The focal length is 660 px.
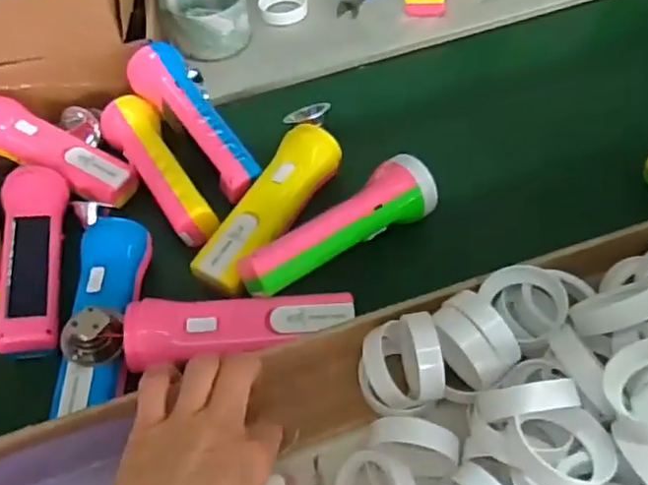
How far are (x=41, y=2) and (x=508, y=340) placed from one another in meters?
0.456

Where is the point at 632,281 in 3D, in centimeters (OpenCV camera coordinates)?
(19.3, 2.4, 41.9)

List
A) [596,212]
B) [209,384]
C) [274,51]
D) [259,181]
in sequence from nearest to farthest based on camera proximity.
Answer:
[209,384], [259,181], [596,212], [274,51]

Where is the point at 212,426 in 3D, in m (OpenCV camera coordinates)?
(-0.058, 0.096, 0.341)

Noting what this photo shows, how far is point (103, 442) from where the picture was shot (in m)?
0.396

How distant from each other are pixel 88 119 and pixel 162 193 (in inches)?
5.22

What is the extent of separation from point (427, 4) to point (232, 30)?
21.1 centimetres

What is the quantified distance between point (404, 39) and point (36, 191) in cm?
40.4

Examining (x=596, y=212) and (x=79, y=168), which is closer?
(x=79, y=168)

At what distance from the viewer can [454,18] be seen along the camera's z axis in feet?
2.317

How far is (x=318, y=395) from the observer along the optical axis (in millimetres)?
443

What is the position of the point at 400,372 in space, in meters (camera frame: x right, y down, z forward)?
(0.050, 0.086, 0.437)

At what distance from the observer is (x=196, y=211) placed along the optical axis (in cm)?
51.1

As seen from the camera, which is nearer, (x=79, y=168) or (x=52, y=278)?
(x=52, y=278)

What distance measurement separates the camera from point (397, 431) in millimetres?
388

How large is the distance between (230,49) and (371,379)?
1.391ft

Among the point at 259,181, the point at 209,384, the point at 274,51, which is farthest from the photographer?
the point at 274,51

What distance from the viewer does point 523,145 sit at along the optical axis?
0.666m

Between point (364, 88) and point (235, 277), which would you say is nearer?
point (235, 277)

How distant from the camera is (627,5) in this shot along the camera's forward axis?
67.6 centimetres

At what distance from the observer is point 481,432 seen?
36.7cm

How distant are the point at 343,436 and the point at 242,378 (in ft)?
0.299

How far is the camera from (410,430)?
387 mm
